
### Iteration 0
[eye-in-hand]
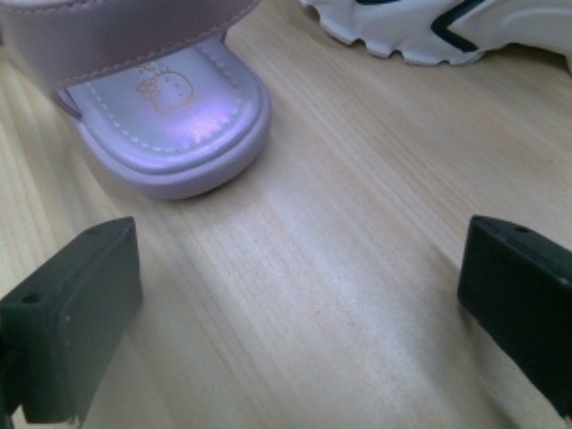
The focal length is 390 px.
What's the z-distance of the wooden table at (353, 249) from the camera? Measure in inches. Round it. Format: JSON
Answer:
{"result_in": 4}
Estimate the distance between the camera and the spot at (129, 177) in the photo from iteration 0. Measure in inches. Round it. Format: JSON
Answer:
{"result_in": 4}
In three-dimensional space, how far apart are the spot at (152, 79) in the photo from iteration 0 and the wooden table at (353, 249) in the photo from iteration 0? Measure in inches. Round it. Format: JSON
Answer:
{"result_in": 3}

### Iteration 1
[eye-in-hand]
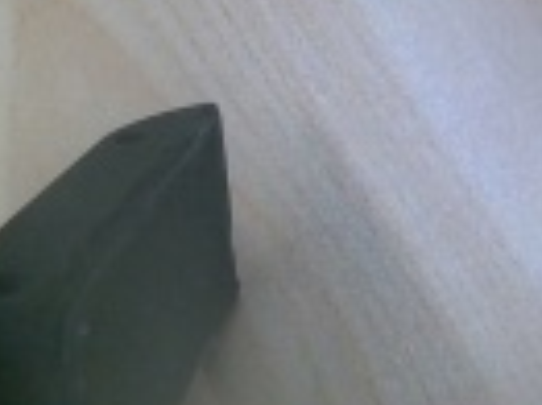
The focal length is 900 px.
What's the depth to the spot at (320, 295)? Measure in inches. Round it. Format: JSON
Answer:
{"result_in": 4}
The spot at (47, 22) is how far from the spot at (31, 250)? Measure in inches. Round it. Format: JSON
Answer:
{"result_in": 3}
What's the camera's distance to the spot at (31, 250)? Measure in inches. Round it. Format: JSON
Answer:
{"result_in": 3}
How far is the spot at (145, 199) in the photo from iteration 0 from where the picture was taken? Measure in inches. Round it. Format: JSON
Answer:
{"result_in": 4}
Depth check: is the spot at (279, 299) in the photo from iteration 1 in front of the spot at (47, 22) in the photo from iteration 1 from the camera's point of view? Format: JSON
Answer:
{"result": true}
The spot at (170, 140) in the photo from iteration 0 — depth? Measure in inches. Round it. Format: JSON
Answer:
{"result_in": 4}
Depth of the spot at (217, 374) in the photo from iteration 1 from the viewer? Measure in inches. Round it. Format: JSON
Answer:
{"result_in": 4}
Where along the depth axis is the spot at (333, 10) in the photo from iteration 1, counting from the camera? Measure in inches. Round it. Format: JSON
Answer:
{"result_in": 5}
